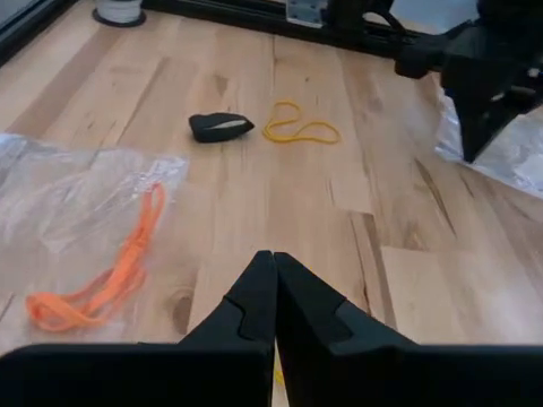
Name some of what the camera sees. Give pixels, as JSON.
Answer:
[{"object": "clear bag", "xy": [13, 244]}]

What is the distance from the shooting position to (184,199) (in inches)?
10.76

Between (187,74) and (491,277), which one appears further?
(187,74)

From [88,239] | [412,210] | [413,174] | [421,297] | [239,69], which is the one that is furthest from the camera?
[239,69]

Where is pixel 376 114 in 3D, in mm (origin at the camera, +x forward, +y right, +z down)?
(423, 116, -100)

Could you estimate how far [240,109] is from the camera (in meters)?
0.373

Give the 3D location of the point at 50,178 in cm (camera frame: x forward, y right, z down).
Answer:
(25.8, -16.4, -1.9)

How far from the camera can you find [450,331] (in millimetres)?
248

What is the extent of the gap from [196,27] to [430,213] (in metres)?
0.375

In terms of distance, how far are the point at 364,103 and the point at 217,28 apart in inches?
8.87

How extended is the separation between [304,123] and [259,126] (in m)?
0.050

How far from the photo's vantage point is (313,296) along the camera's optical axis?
0.076m

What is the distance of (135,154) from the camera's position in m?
0.295

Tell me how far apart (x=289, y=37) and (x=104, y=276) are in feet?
1.415

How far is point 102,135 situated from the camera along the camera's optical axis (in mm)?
301

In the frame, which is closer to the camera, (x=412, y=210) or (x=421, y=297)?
(x=421, y=297)

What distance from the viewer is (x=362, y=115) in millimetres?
415

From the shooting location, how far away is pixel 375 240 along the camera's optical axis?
0.289 metres
